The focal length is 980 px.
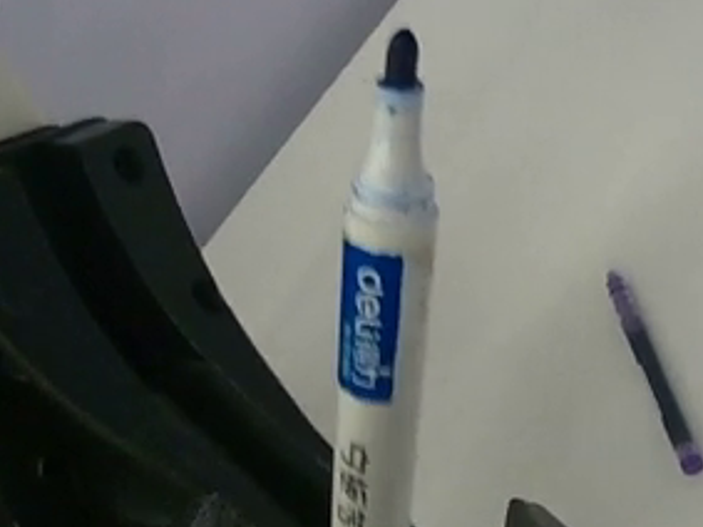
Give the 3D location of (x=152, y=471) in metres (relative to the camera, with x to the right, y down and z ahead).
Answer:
(-0.038, 0.040, 0.184)

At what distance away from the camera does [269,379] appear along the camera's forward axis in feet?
0.687

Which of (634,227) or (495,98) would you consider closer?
(634,227)

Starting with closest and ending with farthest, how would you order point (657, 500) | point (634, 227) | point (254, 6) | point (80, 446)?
point (80, 446)
point (657, 500)
point (634, 227)
point (254, 6)

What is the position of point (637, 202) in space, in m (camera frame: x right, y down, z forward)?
(0.146, -0.030, 0.500)

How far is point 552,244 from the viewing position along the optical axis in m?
0.520

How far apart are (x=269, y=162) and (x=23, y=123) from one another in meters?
0.539

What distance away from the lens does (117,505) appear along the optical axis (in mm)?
199

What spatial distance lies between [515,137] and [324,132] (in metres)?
0.165

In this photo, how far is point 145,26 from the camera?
66.8 cm

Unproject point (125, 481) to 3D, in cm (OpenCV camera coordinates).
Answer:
(-4.5, 4.4, 19.3)

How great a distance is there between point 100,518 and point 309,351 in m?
0.396

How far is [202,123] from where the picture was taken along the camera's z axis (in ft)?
2.355

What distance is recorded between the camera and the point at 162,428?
18.7 centimetres

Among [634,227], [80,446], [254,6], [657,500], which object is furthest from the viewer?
[254,6]

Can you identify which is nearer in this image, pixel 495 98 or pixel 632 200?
pixel 632 200

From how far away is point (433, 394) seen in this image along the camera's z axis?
51.9 cm

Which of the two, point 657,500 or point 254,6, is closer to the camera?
point 657,500

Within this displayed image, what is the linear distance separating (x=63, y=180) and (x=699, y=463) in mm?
306

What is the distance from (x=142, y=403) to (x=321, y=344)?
405mm

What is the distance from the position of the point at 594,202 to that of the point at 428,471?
0.545ft

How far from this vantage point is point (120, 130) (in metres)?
0.214

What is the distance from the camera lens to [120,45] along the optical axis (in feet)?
2.183
